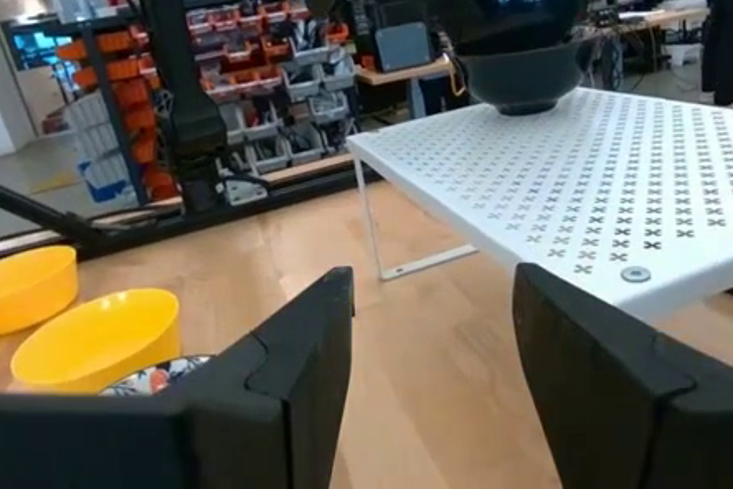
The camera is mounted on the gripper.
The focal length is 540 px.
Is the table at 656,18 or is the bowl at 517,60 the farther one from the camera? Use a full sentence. Given the table at 656,18 and the bowl at 517,60, the farther one from the lens is the table.
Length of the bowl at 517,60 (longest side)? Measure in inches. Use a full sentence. The longest side of the bowl at 517,60 is approximately 3.3 inches.
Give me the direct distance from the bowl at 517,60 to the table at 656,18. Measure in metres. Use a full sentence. Measured point to point, the bowl at 517,60 and the table at 656,18 are 2.862 metres apart.
